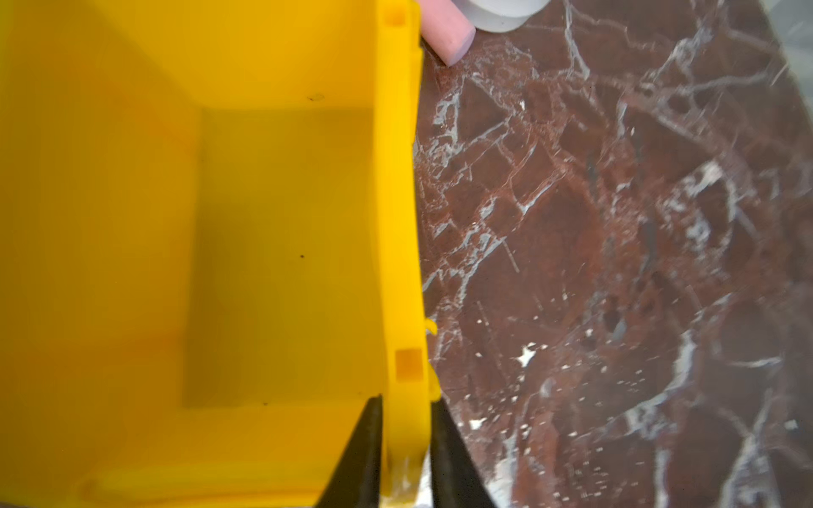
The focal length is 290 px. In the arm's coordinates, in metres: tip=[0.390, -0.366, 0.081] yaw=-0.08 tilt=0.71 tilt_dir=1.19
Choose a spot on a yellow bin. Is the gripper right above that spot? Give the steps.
Yellow bin: pixel (213, 309)
Going straight down, the gripper lands at: (405, 413)
Error right in the picture ≈ -0.088 m
Error up in the picture ≈ 0.033 m
Picture right, in the arm's axes = (cos(yaw), sin(yaw)) = (cos(-0.08), sin(-0.08)) = (0.997, -0.080)
Picture up, in the arm's axes = (-sin(yaw), cos(yaw)) = (0.080, 0.997)
Move = error right × picture right + error up × picture up = -0.088 × (0.997, -0.080) + 0.033 × (0.080, 0.997) = (-0.085, 0.040) m
Goal = tip + move = (0.390, -0.366) + (-0.085, 0.040) = (0.305, -0.326) m
Length of the move = √((-0.085)² + 0.040²) = 0.094 m
Lined up (within 0.02 m)? 0.094 ≥ 0.02, so no
